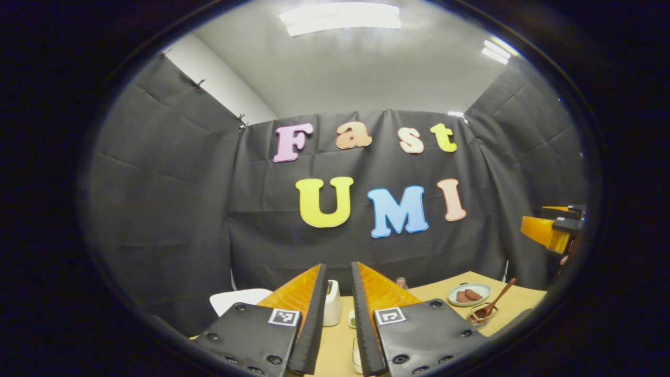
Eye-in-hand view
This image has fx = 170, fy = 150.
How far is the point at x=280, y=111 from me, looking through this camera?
About 110.6 in from the camera.
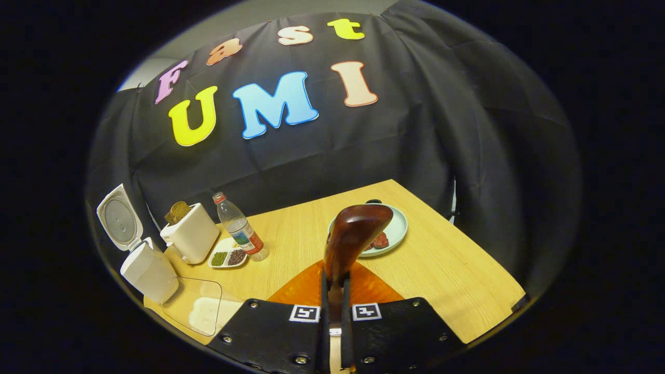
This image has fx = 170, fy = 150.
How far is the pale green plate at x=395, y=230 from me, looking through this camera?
About 13.9 in from the camera.
